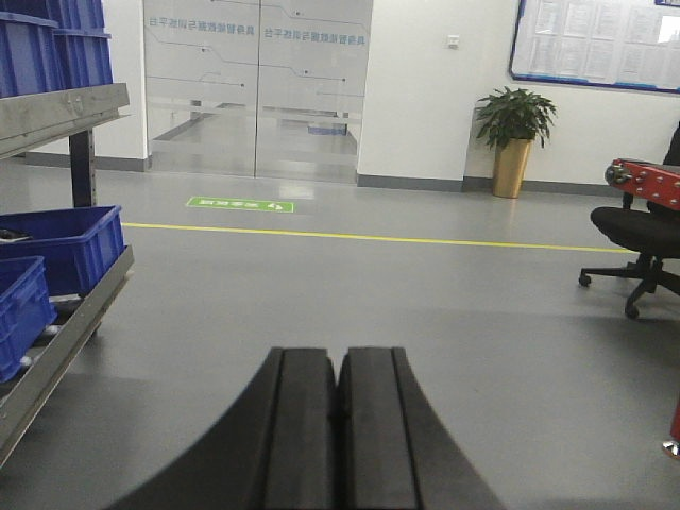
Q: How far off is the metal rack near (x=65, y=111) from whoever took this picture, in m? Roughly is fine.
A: roughly 1.11 meters
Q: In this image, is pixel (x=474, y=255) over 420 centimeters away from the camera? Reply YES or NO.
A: NO
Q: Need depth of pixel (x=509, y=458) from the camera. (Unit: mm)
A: roughly 1475 millimeters
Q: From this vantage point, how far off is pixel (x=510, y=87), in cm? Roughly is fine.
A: roughly 467 centimeters
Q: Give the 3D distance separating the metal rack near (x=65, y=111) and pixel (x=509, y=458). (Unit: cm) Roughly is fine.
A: roughly 144 centimeters
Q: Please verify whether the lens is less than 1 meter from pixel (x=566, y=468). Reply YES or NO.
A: NO
